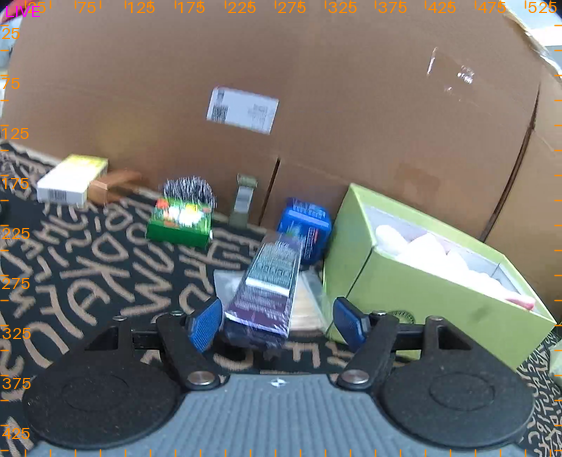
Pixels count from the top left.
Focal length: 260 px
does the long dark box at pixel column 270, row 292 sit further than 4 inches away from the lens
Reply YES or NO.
YES

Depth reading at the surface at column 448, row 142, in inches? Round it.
10

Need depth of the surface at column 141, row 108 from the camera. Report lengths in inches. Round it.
11

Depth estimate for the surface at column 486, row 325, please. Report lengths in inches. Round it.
7

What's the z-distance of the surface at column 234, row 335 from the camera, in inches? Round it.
5

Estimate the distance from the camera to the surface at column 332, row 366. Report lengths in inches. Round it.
7

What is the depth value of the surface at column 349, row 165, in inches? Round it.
12

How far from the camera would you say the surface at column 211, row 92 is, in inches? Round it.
11

